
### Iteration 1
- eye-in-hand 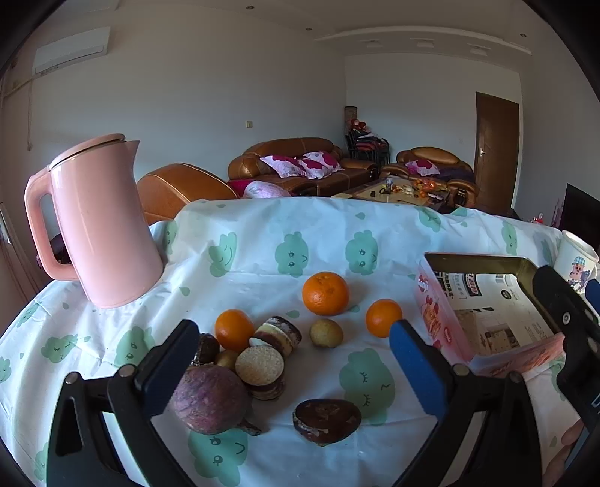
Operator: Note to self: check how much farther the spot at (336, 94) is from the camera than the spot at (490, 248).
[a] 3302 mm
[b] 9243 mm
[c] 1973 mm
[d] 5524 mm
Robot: a
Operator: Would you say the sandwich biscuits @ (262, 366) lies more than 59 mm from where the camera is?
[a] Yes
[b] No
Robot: a
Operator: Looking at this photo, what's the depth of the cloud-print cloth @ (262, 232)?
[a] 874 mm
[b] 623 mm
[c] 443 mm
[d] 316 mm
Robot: d
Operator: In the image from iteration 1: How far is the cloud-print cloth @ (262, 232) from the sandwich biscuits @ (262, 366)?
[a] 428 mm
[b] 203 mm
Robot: b

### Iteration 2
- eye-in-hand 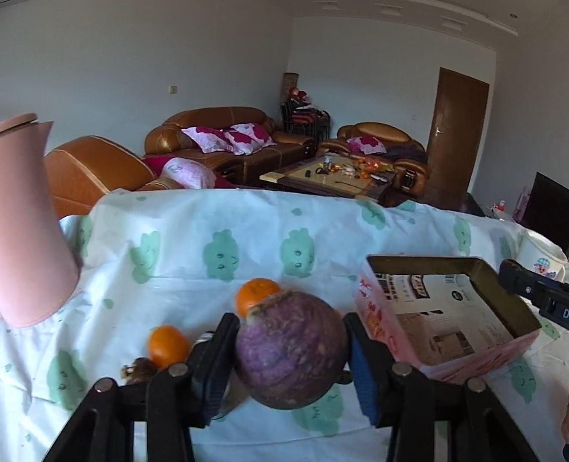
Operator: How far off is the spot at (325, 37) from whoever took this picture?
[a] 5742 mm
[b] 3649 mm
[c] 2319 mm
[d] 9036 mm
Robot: b

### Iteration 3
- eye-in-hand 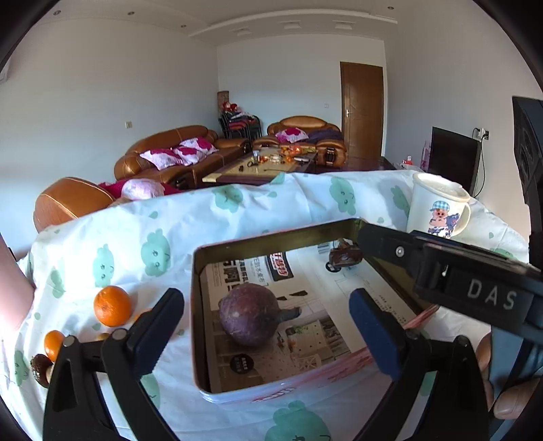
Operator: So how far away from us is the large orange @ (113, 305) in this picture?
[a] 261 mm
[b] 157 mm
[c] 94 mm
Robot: b
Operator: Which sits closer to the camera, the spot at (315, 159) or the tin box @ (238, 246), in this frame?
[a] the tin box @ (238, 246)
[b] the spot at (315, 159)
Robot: a
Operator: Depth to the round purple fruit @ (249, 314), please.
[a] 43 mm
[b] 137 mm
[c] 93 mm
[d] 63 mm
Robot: b

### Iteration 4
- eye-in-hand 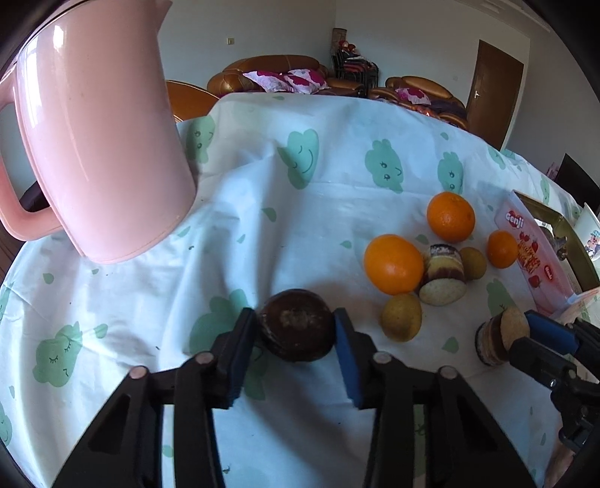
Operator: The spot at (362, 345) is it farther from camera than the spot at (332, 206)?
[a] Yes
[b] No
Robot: b
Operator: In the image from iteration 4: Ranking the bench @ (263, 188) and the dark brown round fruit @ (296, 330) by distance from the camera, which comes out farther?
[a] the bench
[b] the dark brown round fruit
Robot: a

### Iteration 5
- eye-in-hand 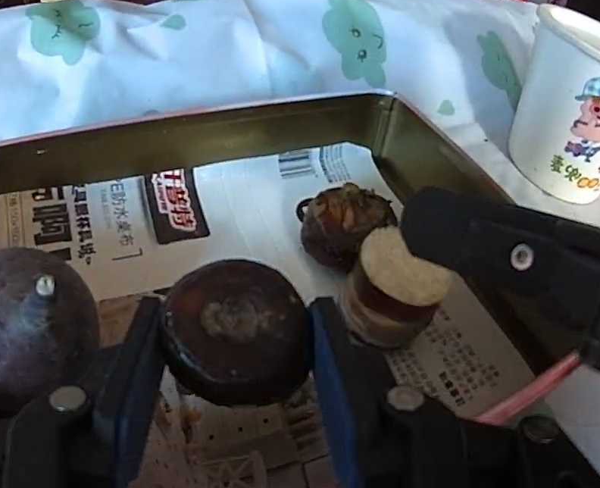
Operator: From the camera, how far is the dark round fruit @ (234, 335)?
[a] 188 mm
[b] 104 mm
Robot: b

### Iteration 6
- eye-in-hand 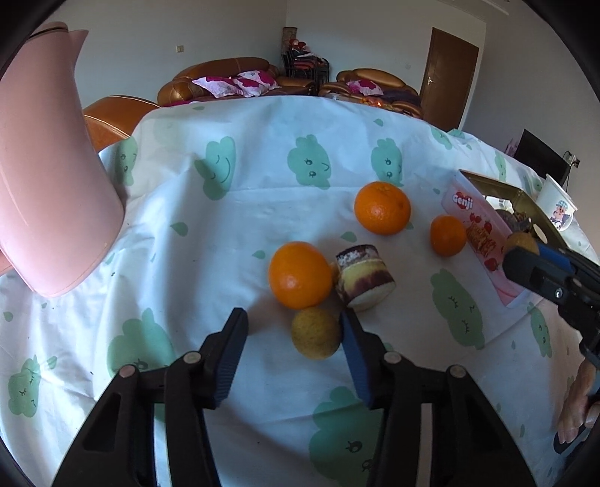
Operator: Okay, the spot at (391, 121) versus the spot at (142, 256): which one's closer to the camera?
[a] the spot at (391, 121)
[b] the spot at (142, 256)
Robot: b
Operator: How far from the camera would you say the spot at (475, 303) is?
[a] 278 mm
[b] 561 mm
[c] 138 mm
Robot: c
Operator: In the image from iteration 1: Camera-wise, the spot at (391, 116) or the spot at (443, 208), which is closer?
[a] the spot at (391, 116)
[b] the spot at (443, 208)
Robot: b
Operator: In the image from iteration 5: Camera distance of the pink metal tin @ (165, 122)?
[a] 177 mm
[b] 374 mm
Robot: a
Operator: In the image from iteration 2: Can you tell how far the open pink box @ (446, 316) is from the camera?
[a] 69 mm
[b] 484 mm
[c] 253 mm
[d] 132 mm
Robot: c
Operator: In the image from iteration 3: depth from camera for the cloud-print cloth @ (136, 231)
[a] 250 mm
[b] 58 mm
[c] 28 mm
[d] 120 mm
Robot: a
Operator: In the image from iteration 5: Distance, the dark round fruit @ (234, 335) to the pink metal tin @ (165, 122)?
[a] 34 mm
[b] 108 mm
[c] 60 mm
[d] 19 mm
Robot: b
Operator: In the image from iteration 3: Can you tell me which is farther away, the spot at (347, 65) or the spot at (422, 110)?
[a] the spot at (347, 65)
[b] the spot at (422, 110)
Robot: a
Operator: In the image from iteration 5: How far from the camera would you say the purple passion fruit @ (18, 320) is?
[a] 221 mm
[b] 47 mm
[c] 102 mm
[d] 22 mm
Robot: c
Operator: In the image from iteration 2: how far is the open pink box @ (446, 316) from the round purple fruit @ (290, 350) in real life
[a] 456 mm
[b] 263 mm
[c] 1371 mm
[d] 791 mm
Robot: b
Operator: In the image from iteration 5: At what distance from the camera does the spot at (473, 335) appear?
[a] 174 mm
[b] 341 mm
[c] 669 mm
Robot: a
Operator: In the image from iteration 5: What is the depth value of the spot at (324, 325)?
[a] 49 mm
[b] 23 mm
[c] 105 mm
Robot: c
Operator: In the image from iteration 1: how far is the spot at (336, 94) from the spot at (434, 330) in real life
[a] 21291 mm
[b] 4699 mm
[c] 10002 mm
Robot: b
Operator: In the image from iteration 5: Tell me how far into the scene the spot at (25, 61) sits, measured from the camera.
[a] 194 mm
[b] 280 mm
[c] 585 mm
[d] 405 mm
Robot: a
